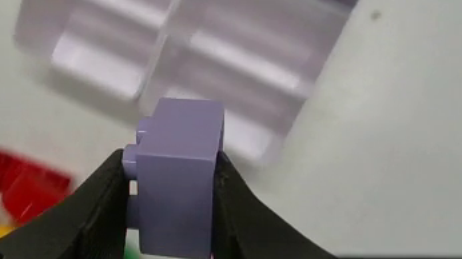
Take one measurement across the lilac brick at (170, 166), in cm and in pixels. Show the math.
Actual span ≈ 4.6 cm
Edges: (162, 255), (177, 99)
Apparent span = √((177 − 162)² + (255 − 99)²) = 157 px
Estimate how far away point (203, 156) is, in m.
0.128
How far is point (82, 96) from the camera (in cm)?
40.8
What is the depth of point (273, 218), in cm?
9.7
